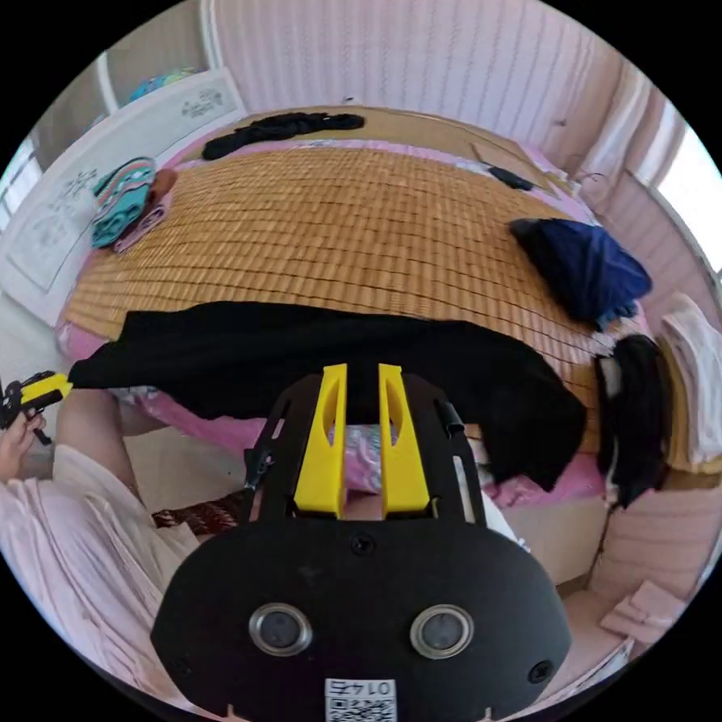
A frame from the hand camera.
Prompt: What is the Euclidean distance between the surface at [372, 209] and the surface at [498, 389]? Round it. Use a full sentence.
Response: Between the surface at [372, 209] and the surface at [498, 389], the distance is 0.45 meters.

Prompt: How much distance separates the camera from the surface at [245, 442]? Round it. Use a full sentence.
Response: The distance between the camera and the surface at [245, 442] comes out to 0.28 meters.

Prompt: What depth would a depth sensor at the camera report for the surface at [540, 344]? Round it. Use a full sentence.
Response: The surface at [540, 344] lies at roughly 0.33 meters from the camera.

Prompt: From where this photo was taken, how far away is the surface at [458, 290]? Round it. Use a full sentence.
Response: The distance between the lens and the surface at [458, 290] is 0.36 meters.

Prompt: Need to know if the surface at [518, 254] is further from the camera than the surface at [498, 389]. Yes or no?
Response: Yes

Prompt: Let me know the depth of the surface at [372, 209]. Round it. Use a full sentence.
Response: The surface at [372, 209] has a depth from the camera of 0.44 meters.

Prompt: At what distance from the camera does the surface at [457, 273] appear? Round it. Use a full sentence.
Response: Relative to the camera, the surface at [457, 273] sits at a depth of 0.38 meters.

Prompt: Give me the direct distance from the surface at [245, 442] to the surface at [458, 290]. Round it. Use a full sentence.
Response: The 3D distance between the surface at [245, 442] and the surface at [458, 290] comes to 0.42 meters.

